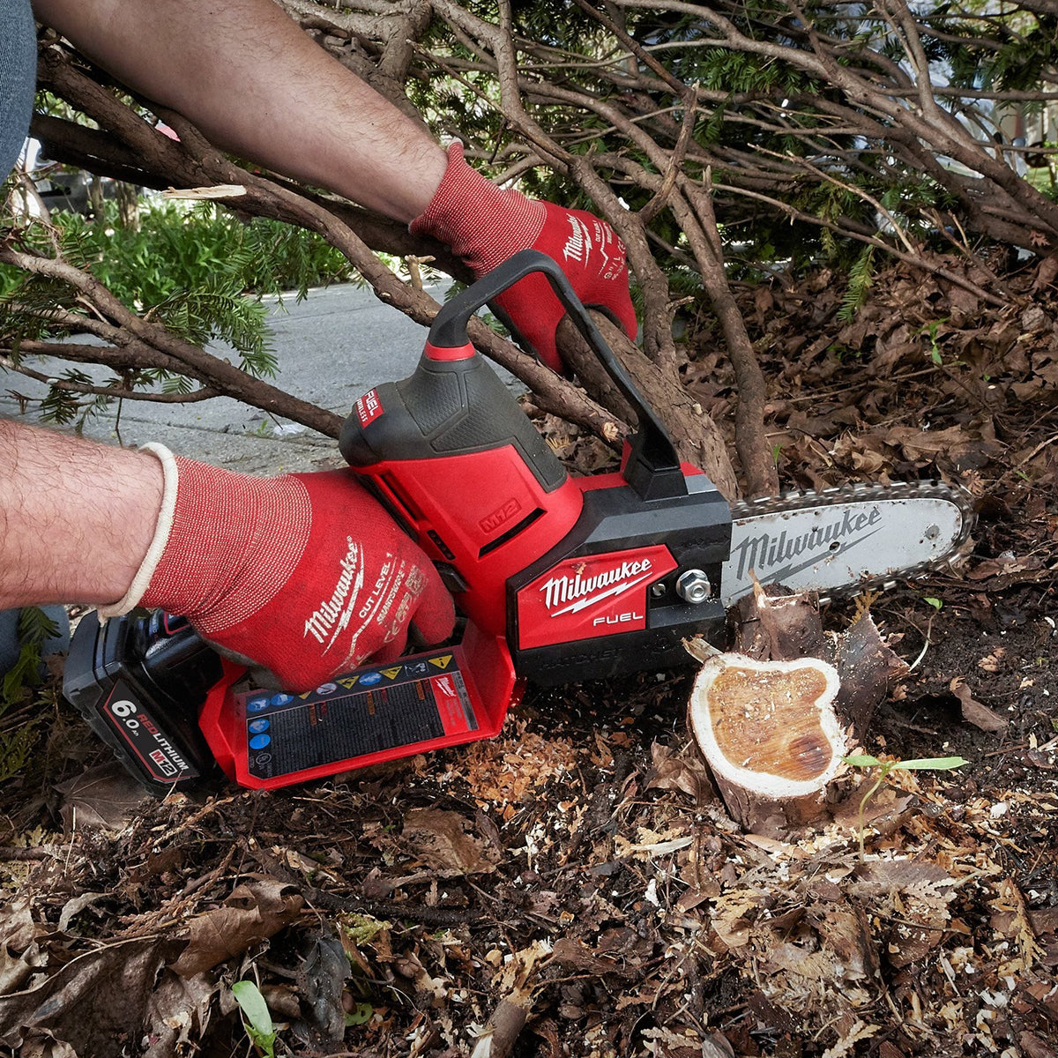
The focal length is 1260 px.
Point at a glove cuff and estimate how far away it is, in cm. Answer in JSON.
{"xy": [158, 535], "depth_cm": 48.8}
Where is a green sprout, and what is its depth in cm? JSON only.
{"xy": [894, 767], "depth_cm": 45.6}
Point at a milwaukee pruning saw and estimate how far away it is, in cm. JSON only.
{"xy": [502, 575], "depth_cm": 53.5}
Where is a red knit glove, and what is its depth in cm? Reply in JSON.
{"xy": [286, 571], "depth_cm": 51.0}
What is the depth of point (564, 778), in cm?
54.5
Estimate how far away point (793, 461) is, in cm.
71.7
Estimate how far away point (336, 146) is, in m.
0.618
